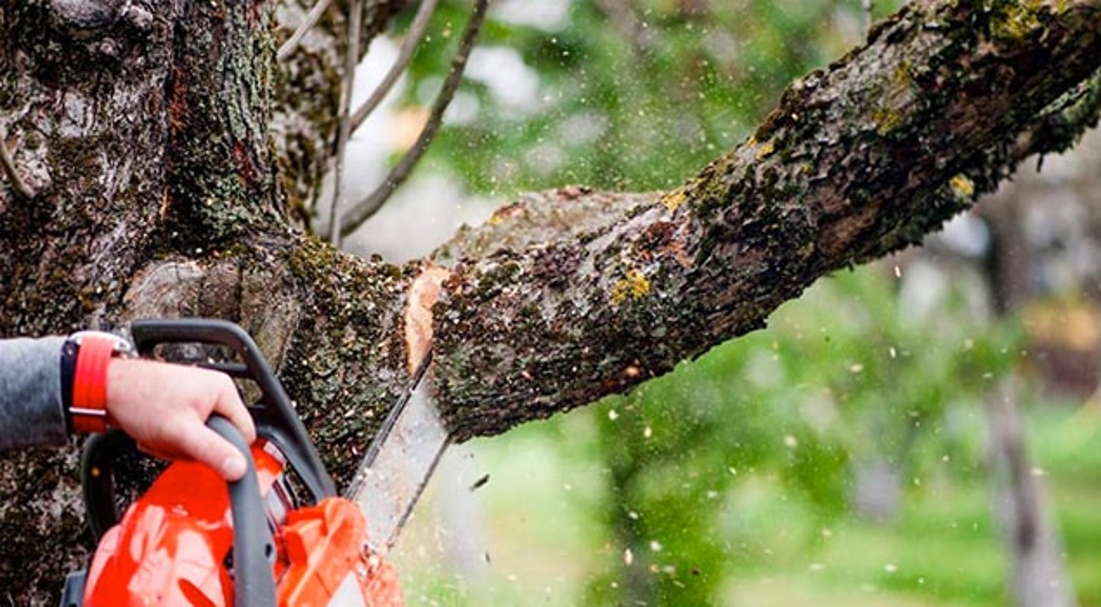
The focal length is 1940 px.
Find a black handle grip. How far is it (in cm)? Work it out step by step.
Pixel: (254, 370)
Opposite edges: (141, 319), (335, 484)
Size in the image = √((335 - 141)² + (484 - 319)²) = 255 px
Actual size ≈ 17.8 cm
Distance from the camera = focal length × actual size / size in the image = 1940 × 17.8 / 255 = 135.4 cm
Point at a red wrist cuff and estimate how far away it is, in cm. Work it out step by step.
Pixel: (92, 380)
Opposite edges: (84, 432), (99, 333)
Size in the image = √((99 - 84)² + (432 - 333)²) = 100 px
Actual size ≈ 6.5 cm
Distance from the camera = focal length × actual size / size in the image = 1940 × 6.5 / 100 = 126.1 cm
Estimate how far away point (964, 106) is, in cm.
146.8
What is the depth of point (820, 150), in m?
1.505
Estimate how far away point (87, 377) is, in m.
1.267
